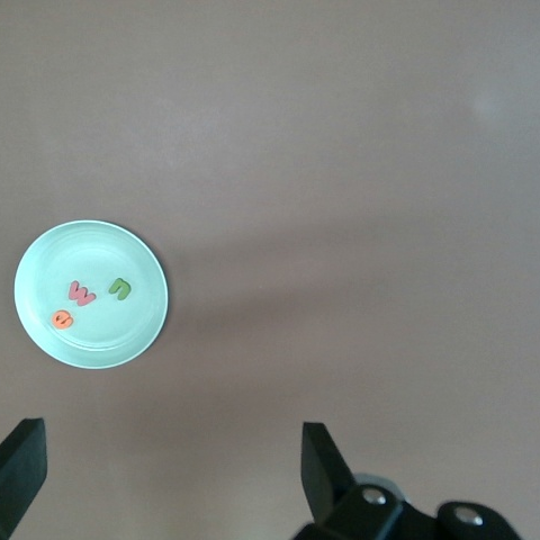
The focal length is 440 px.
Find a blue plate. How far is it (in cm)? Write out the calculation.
Position in the image: (89, 286)
Edges: (15, 294), (167, 294)
Apparent size = 167 − 15 = 152 px
Actual size ≈ 19.7 cm
Distance from the camera = focal length × actual size ÷ apparent size = 440 × 19.7 ÷ 152 = 57.0 cm
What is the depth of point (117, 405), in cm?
62.0
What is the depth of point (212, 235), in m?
0.571
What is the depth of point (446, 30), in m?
0.519
